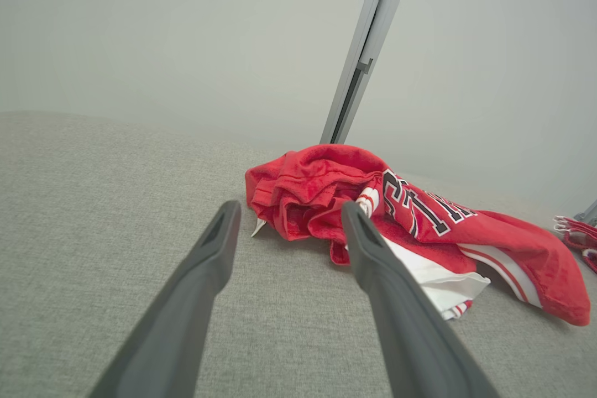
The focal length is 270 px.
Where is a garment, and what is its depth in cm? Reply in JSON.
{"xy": [302, 186], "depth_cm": 21.3}
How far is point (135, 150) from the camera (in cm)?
33.3
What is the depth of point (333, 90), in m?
0.674
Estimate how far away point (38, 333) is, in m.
0.146
